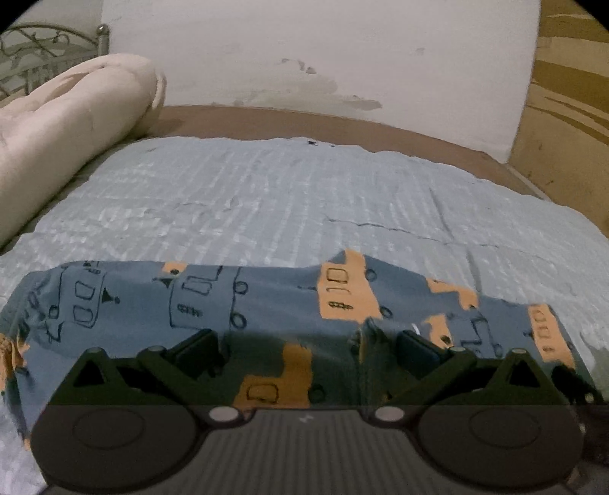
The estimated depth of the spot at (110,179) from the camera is 34.9 cm.
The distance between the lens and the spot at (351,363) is 15.4 cm.
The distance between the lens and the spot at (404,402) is 6.5 cm.
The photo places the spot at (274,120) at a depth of 93.6 cm.
